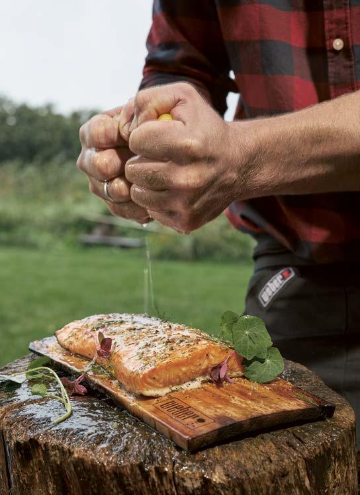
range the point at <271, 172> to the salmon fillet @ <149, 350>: 23 centimetres
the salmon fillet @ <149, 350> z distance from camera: 91 centimetres
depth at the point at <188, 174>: 86 centimetres
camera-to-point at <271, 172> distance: 91 centimetres
